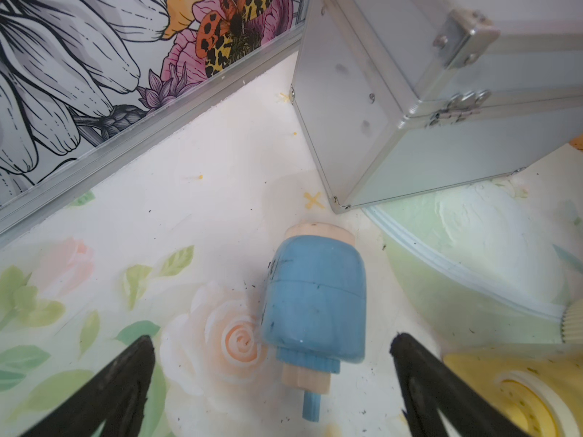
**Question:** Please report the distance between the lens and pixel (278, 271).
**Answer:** 14.2 cm

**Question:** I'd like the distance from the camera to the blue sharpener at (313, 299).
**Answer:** 12.5 cm

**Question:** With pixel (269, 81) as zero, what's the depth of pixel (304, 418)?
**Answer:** -14.9 cm

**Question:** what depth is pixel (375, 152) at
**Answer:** 17.4 cm

